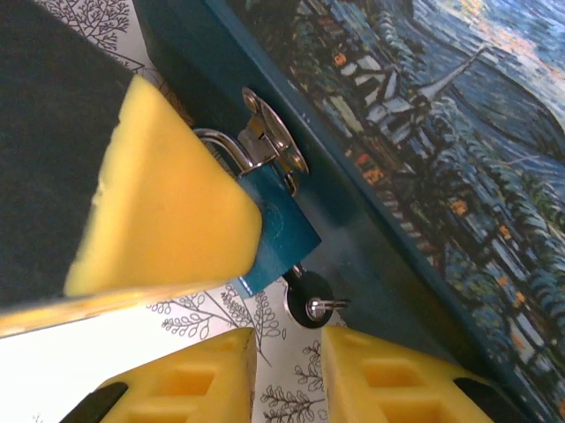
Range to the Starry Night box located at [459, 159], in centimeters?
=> 6.7 cm
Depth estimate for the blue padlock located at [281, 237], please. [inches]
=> 3.4 in
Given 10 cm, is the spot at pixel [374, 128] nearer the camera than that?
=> yep
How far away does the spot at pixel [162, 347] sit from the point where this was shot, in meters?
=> 0.119 m
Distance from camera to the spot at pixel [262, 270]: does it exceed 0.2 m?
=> nope
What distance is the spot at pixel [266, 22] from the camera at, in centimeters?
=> 6.8 cm
